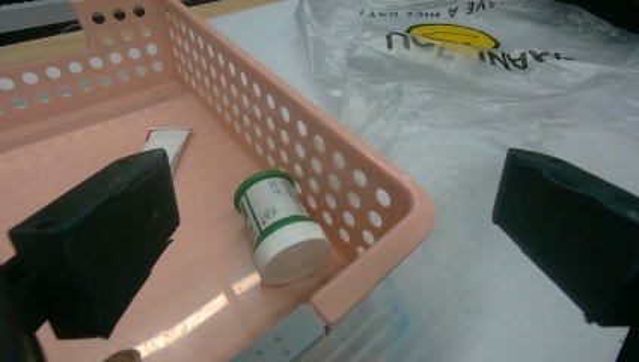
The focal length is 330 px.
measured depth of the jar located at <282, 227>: 0.166 m.
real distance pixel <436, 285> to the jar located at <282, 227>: 0.099 m.
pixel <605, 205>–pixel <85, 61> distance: 0.325 m.
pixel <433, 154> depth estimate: 0.268 m.
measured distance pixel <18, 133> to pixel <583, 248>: 0.346 m.
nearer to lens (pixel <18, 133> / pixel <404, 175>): Pixel <404, 175>.
